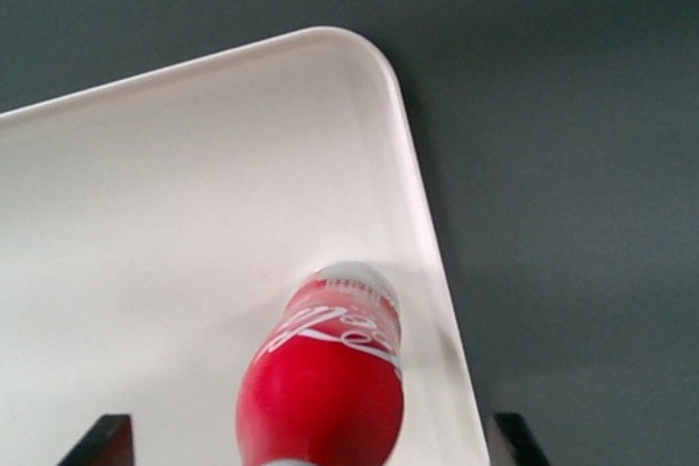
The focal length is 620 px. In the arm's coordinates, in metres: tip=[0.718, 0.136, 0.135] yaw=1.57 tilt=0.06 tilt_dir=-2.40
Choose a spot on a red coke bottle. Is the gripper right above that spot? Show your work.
Red coke bottle: pixel (318, 447)
Spot straight below the gripper: (305, 426)
Offset right in the picture ~ 0.004 m
Offset up in the picture ~ 0.001 m
Picture right, in the arm's axes = (cos(yaw), sin(yaw)) = (cos(1.57), sin(1.57)) = (0.001, 1.000)
Picture up, in the arm's axes = (-sin(yaw), cos(yaw)) = (-1.000, 0.001)
Move = offset right * picture right + offset up * picture up = 0.004 * (0.001, 1.000) + 0.001 * (-1.000, 0.001) = (-0.001, 0.004) m
Target = tip + move = (0.718, 0.136) + (-0.001, 0.004) = (0.717, 0.140) m
Distance to move = sqrt((-0.001)**2 + 0.004**2) = 0.004 m
Lined up (within 0.02 m)? 0.004 < 0.02, so yes
